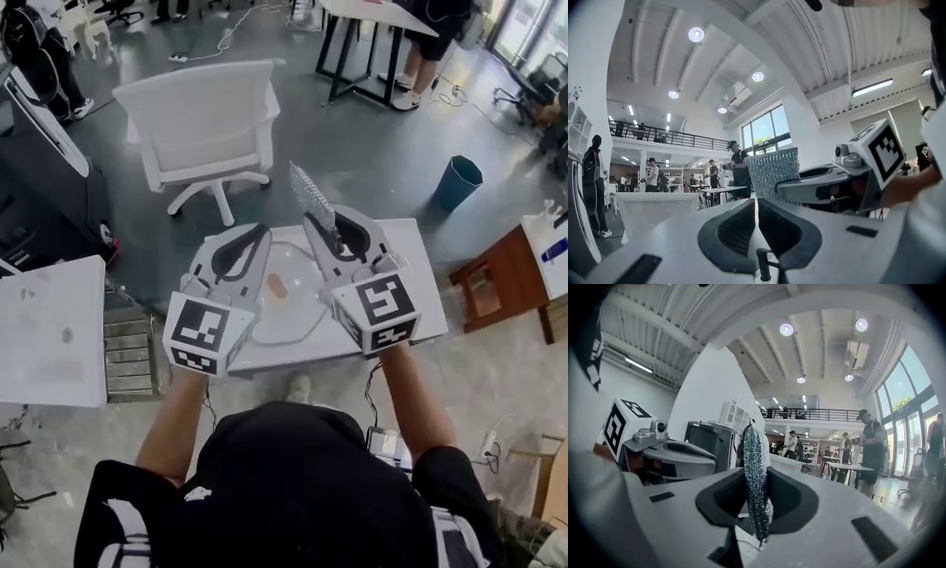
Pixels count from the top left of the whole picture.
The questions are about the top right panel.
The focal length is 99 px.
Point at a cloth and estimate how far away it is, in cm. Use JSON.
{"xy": [774, 170], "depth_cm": 15.1}
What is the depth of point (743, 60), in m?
3.33
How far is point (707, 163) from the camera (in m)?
5.79
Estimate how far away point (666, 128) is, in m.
4.37
